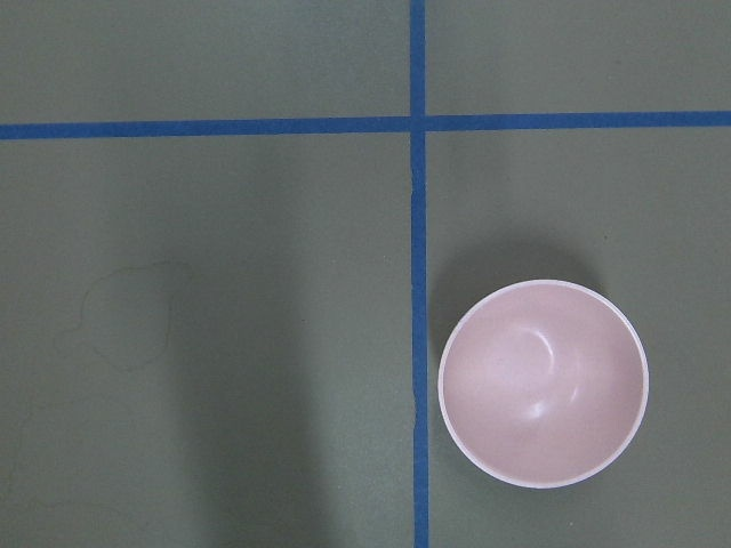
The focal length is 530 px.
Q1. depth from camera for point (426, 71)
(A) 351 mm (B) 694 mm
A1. (A) 351 mm

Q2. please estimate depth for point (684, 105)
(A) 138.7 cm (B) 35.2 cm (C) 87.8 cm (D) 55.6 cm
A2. (B) 35.2 cm

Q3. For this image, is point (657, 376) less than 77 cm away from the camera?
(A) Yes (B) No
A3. (A) Yes

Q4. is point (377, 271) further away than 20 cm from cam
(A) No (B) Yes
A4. (B) Yes

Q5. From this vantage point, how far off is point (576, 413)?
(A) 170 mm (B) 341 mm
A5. (B) 341 mm

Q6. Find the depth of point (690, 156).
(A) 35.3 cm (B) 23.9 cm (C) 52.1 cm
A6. (A) 35.3 cm

